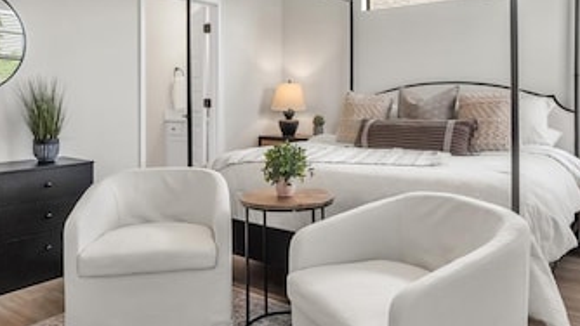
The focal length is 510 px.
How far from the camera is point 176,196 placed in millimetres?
2898

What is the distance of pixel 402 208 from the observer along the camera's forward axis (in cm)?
227

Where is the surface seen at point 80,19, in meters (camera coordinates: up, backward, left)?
(1.11, -3.83, 1.61)

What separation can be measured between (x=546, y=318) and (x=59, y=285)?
278cm

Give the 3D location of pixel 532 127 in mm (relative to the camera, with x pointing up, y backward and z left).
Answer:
(268, -3682, -1777)

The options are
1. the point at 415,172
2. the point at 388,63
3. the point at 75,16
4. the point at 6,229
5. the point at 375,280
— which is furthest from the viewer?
the point at 388,63

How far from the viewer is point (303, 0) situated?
17.9ft

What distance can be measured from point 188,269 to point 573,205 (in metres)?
2.18

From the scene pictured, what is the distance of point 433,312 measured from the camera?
1548 mm

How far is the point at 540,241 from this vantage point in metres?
2.29

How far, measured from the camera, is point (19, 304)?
3.02 m

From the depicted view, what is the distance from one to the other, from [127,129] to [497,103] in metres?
2.93

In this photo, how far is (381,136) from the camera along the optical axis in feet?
12.0

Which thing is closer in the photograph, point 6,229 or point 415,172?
point 415,172

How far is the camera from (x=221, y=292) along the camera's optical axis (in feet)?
8.31

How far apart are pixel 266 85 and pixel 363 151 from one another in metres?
2.41

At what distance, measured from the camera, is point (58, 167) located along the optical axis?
3346 millimetres

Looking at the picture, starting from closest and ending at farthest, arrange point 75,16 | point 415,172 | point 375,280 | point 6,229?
point 375,280, point 415,172, point 6,229, point 75,16

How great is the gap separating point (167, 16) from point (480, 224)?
4.98m

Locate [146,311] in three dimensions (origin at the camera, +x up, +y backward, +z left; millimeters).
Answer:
(-683, -2470, 668)

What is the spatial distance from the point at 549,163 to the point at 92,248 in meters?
2.58

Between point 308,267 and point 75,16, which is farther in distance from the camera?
point 75,16

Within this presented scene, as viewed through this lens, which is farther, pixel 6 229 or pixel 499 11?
pixel 499 11
